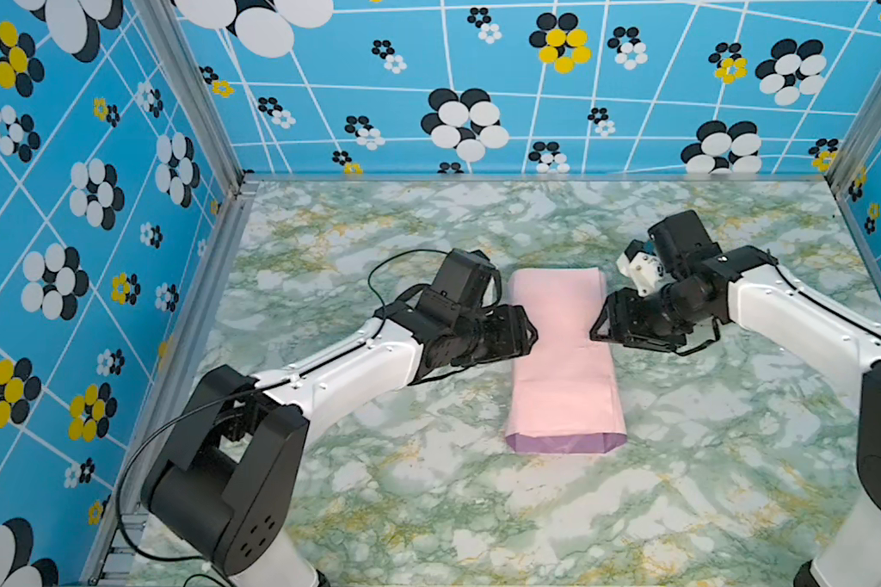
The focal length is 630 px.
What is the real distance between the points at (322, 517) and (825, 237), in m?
0.94
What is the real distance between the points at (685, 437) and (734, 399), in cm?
10.2
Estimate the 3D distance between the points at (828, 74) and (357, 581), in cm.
106.7
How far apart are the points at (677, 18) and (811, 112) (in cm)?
33.9
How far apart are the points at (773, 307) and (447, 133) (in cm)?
73.8
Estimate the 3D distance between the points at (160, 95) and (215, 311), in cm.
36.2
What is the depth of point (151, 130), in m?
1.00
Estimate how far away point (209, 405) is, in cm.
47.5
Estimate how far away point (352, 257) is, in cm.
111.2
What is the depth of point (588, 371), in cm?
89.5
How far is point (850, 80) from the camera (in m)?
1.09
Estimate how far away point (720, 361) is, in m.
0.98
